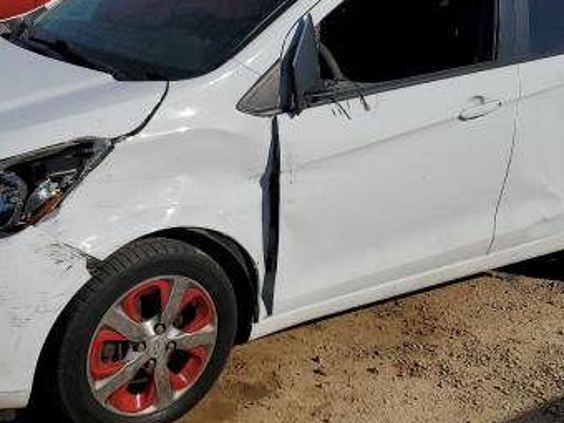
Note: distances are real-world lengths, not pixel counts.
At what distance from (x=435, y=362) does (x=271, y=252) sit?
1.10 meters

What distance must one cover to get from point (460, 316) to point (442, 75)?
1.28 m

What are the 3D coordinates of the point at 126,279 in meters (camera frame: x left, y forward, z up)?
(0.48, 2.87, -0.21)

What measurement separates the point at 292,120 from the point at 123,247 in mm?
751

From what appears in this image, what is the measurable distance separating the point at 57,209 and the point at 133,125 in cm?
37

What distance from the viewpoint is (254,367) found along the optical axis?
3753 mm

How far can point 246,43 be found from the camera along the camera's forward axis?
320 cm

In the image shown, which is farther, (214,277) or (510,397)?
(510,397)

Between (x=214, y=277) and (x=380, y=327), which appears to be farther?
(x=380, y=327)

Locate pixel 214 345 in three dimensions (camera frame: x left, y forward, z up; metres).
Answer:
(0.23, 3.23, -0.47)

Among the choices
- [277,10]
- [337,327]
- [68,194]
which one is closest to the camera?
[68,194]

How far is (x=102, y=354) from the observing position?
9.77 feet

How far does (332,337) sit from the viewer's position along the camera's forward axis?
405cm

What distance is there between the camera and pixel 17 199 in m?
2.75

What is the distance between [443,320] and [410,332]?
229 mm

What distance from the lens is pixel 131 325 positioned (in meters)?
2.99

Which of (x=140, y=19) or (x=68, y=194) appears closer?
(x=68, y=194)

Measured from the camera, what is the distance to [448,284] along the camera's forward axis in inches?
185

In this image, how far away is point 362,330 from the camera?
414 centimetres

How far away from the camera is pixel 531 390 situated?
3.79m

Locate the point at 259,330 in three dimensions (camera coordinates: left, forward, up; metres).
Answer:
(0.08, 3.38, -0.44)

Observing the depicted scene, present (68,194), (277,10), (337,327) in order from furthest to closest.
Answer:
1. (337,327)
2. (277,10)
3. (68,194)

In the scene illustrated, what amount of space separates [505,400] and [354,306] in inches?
28.0
